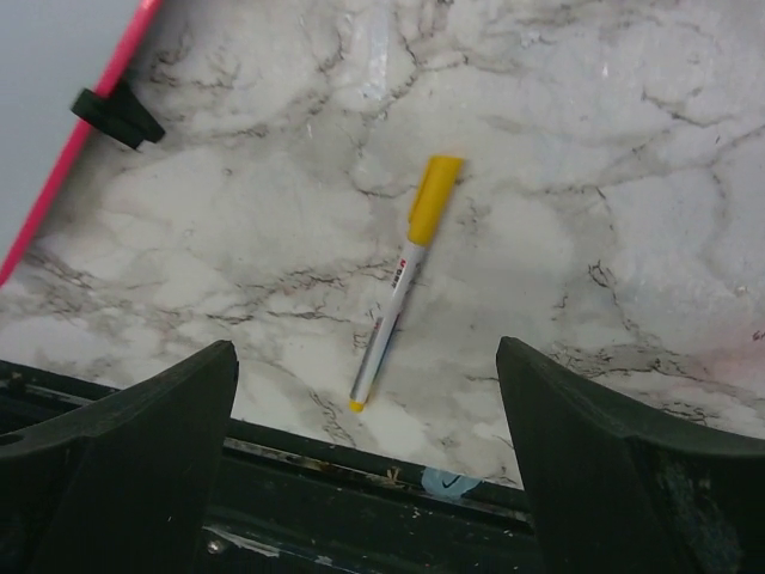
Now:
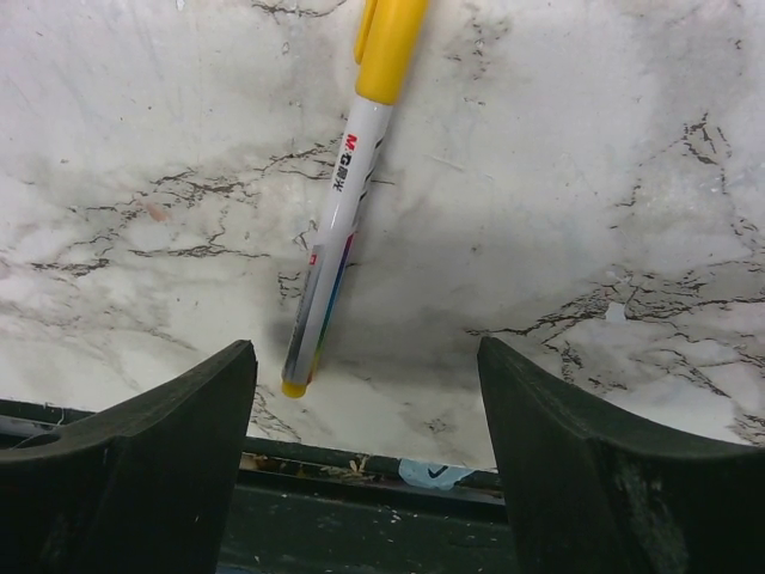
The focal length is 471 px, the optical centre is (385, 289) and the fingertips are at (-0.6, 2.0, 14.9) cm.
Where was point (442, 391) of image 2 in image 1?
[451, 417]
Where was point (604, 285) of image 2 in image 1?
[550, 354]
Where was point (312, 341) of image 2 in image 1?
[370, 375]
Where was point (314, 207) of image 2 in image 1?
[379, 295]
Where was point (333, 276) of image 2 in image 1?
[387, 336]
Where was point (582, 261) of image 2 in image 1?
[536, 338]
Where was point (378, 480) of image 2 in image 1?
[406, 488]
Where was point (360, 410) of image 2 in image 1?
[397, 427]
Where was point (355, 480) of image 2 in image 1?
[390, 486]
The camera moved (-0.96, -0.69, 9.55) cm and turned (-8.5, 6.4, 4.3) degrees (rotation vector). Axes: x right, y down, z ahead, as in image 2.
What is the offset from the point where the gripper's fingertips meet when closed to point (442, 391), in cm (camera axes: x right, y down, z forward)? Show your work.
Same point in image 1: (451, 417)
Lens distortion: small
Without the rotation = (451, 417) rotated by (8.5, -6.4, -4.3) degrees = (403, 340)
Parallax in y = 340 - 391 = -51 px
Pixels from centre = 340 - 289 = 51 px
Depth = (focal length * move down - pixels from centre * move ahead) / parallax = (471 * (-0.69) - 51 * 9.55) / (-51) = (-324.99 - 487.05) / (-51) = -812.04 / (-51) = 15.9 cm
Right of the camera = (x - centre x) * depth / focal length = (442 - 385) * 15.9 / 471 = 1.9 cm
Down from the camera = (y - centre y) * depth / focal length = (391 - 289) * 15.9 / 471 = 3.4 cm
From the fingertips = (right, down, depth) - fingertips = (1.9, 3.4, 15.9) - (-0.6, 2.0, 14.9) = (2.5, 1.4, 1.0) cm
Is that point where the fingertips would close? maybe
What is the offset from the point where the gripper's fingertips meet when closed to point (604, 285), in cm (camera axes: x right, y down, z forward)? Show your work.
Same point in image 1: (550, 354)
Lens distortion: small
Without the rotation = (550, 354) rotated by (8.5, -6.4, -4.3) degrees = (494, 273)
Parallax in x = 494 - 604 = -110 px
Pixels from centre = 494 - 385 = 109 px
Depth = (focal length * move right - pixels from centre * move ahead) / parallax = (471 * (-0.96) - 109 * 9.55) / (-110) = (-452.16 - 1040.95) / (-110) = -1493.11 / (-110) = 13.6 cm
Right of the camera = (x - centre x) * depth / focal length = (604 - 385) * 13.6 / 471 = 6.3 cm
Down from the camera = (y - centre y) * depth / focal length = (285 - 289) * 13.6 / 471 = -0.1 cm
From the fingertips = (right, down, depth) - fingertips = (6.3, -0.1, 13.6) - (-0.6, 2.0, 14.9) = (6.9, -2.1, -1.3) cm
Is that point where the fingertips would close? no
